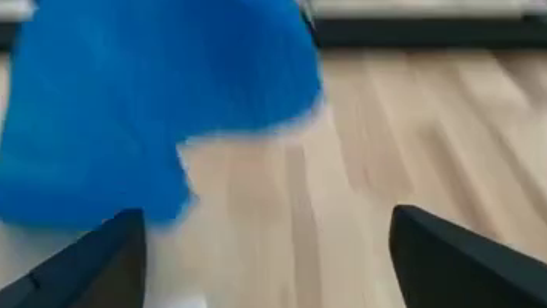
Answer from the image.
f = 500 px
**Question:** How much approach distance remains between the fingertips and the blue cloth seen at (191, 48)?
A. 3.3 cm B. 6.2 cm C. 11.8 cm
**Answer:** C

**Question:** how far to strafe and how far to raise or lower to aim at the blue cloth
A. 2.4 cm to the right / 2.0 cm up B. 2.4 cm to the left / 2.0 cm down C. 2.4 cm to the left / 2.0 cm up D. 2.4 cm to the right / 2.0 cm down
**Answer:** C

